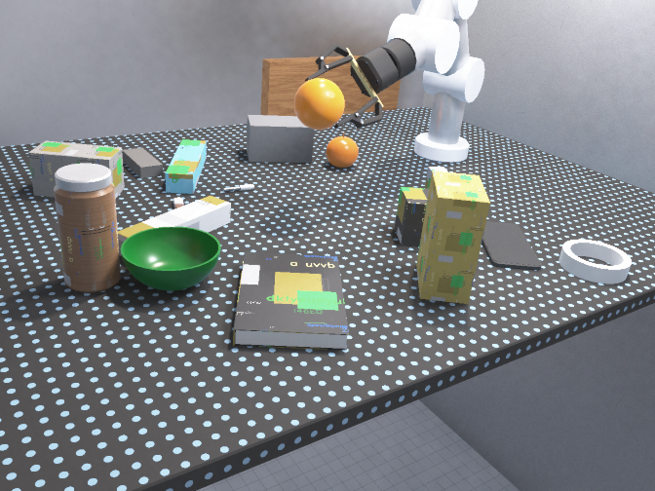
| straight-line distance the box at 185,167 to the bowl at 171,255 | 29.1 cm |
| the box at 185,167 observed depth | 110.2 cm |
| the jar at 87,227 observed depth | 73.2 cm |
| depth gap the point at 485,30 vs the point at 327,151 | 32.0 cm |
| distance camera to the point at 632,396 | 142.6 cm |
